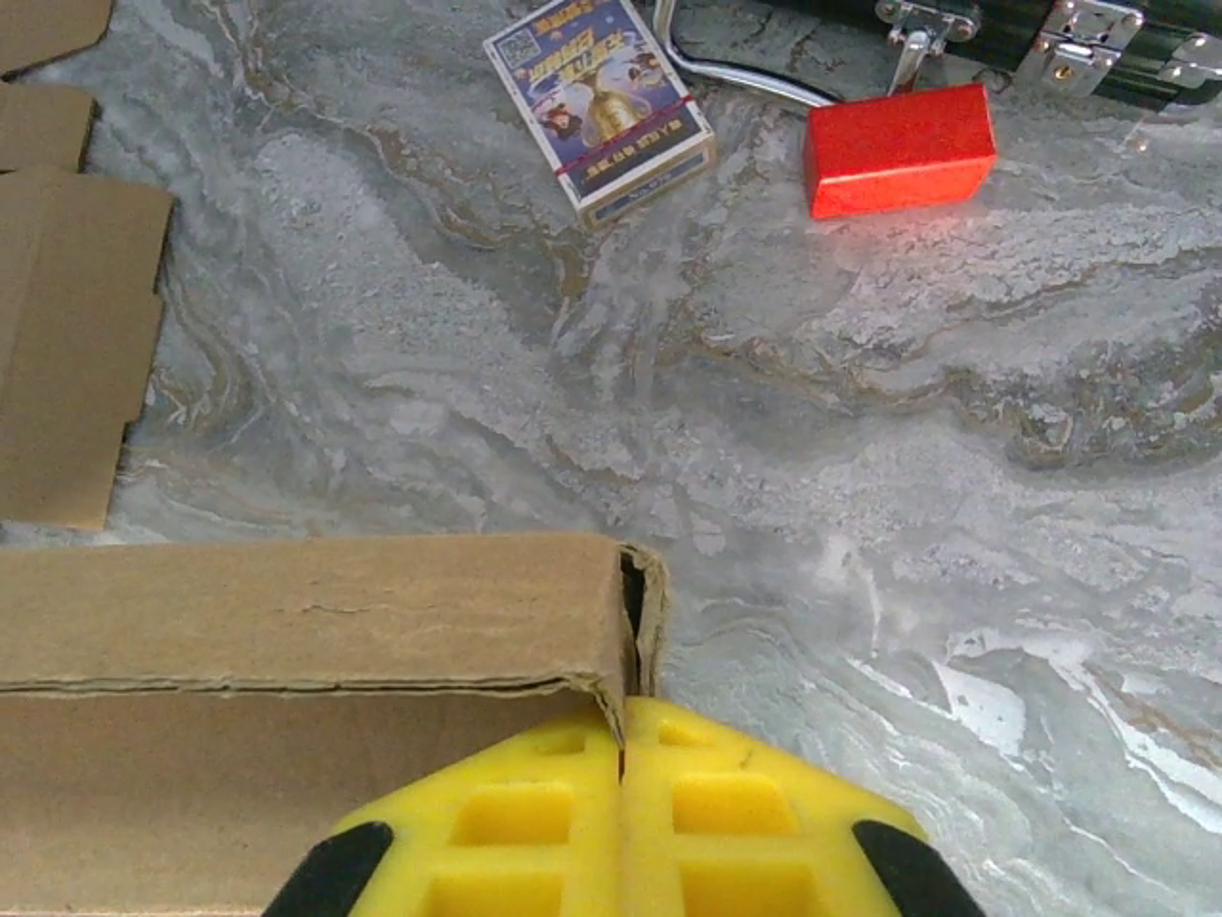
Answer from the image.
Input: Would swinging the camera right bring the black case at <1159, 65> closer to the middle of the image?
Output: Yes.
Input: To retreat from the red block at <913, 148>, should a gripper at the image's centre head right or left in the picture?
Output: Left.
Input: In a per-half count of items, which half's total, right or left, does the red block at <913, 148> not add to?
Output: Left.
